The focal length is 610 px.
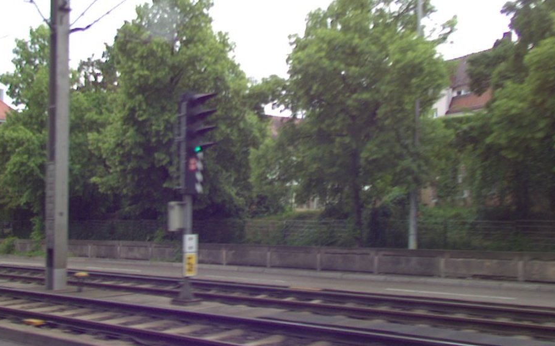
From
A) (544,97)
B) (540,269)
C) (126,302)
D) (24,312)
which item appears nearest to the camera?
(24,312)

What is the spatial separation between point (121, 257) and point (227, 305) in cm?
1727

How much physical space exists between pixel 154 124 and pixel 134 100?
1.62 metres

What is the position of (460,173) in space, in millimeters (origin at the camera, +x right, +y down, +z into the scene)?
(8389, 56, 29545)

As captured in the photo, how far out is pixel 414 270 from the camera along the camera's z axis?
1895 cm

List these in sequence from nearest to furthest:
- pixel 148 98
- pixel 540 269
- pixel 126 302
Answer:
pixel 126 302, pixel 540 269, pixel 148 98

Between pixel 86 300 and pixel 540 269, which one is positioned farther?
pixel 540 269

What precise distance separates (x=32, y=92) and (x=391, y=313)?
29.4 metres

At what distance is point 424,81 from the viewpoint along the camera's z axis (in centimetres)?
1778

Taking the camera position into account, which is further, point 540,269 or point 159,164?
point 159,164

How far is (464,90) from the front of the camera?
24541 mm

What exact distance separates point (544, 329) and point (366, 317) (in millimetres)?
2427

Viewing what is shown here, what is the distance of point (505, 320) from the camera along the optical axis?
9477mm

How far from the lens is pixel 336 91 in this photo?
20.9 metres

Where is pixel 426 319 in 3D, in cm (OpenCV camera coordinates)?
(210, 204, 885)

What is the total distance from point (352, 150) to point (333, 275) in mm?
4101

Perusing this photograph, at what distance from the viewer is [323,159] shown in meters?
21.3

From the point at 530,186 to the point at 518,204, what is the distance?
1248 mm

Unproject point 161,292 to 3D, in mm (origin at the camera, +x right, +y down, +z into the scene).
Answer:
(-2320, 2319, 11865)

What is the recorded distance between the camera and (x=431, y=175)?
817 inches

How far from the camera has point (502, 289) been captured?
1694cm

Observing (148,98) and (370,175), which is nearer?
(370,175)

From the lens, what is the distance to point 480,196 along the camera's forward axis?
25.1 m
